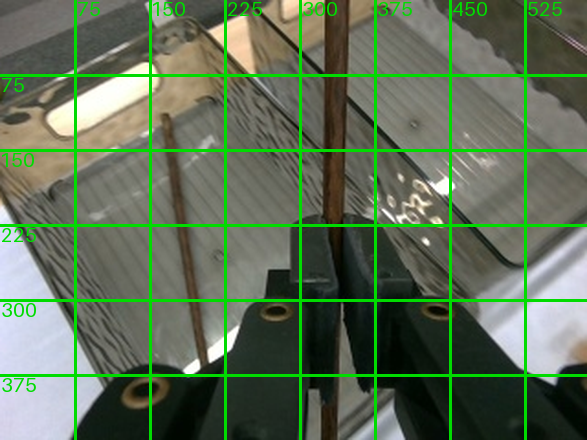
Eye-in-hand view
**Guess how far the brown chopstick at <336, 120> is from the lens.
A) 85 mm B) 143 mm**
A

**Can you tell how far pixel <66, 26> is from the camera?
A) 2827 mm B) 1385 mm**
B

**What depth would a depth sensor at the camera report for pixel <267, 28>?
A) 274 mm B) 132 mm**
A

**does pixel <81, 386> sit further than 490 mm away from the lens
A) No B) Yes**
A

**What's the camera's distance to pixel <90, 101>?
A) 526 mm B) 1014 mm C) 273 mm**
C

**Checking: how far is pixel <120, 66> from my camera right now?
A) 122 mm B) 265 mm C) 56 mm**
B

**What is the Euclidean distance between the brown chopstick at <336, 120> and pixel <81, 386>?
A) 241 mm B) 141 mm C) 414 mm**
A

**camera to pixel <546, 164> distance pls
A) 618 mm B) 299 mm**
B

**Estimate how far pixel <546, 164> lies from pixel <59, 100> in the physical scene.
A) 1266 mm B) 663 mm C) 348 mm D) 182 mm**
C

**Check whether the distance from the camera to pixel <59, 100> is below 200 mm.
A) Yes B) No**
B

